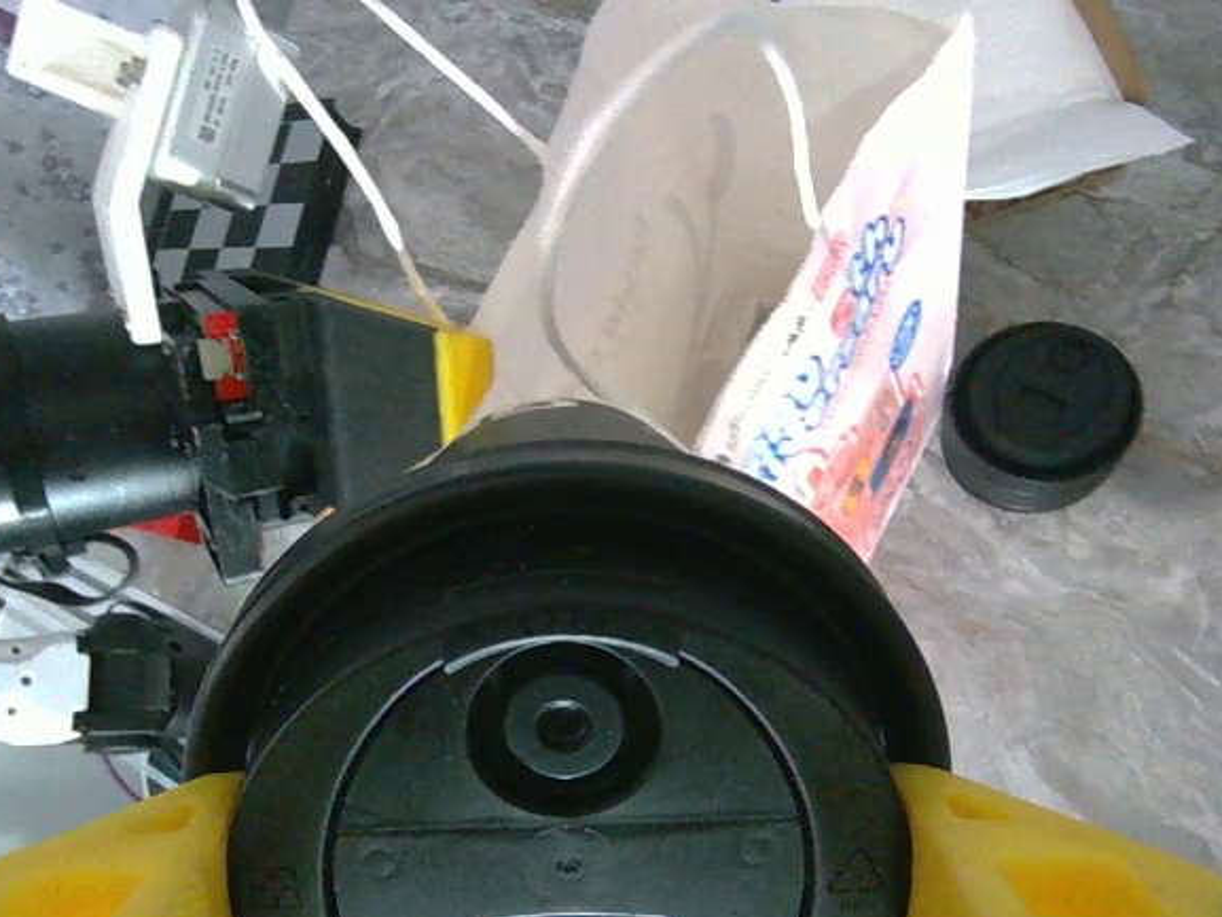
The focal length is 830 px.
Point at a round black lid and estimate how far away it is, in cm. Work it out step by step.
Pixel: (1043, 401)
Edges: (995, 504), (1083, 328)
Size in pixels = √((1083 - 995)² + (504 - 328)²) = 197 px
Physical size ≈ 9.8 cm
Depth = focal length · physical size / size in pixels = 830 · 9.8 / 197 = 41.3 cm
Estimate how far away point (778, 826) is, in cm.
8.0
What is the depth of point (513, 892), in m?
0.082
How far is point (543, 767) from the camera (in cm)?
8.1
